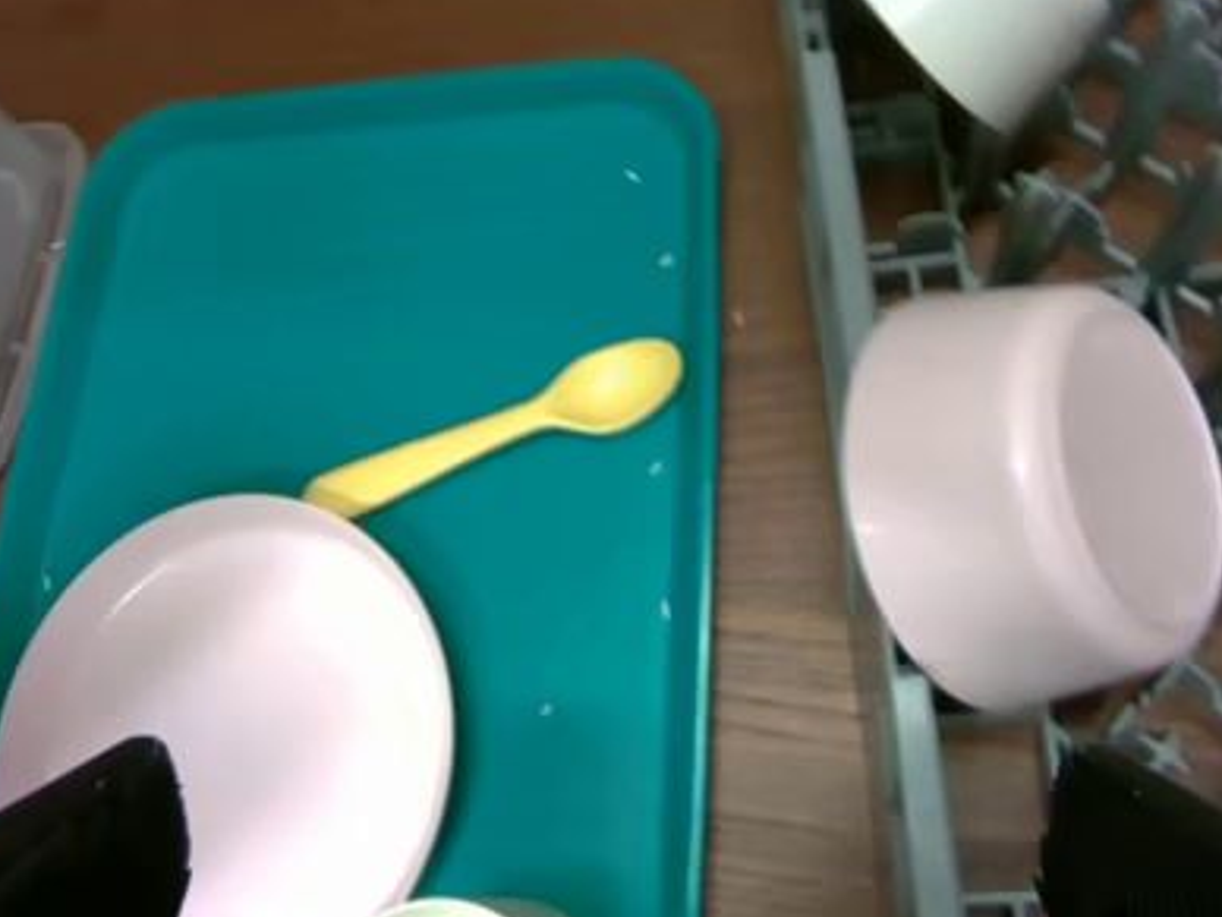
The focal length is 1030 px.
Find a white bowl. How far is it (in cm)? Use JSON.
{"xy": [1037, 505], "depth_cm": 23.2}
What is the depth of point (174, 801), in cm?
9.6
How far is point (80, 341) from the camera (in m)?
0.464
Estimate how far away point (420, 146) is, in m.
0.462
